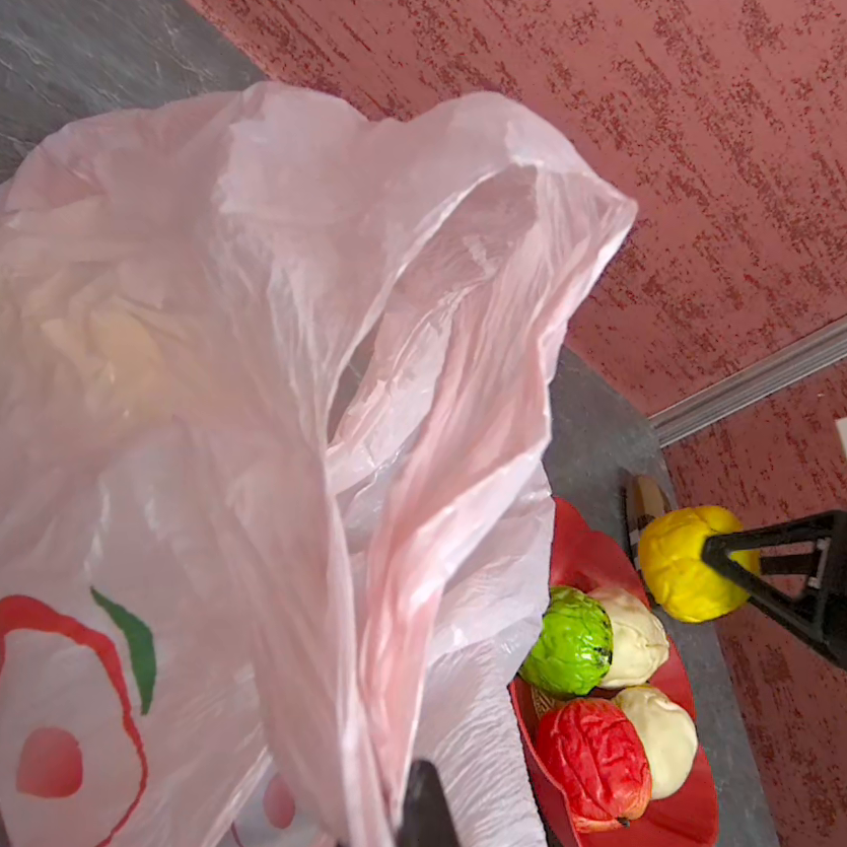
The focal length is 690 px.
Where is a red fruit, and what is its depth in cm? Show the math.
Pixel: (588, 744)
Opposite edges: (556, 783), (640, 741)
Size in the image = sqrt((640 - 556)^2 + (783 - 741)^2) = 94 px
Physical size: about 5.9 cm
Distance = focal length * physical size / size in the image = 690 * 5.9 / 94 = 43.3 cm
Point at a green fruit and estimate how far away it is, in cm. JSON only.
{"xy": [568, 659], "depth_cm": 44.1}
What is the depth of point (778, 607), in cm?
39.6
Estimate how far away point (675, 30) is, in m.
0.594
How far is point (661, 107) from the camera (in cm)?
64.6
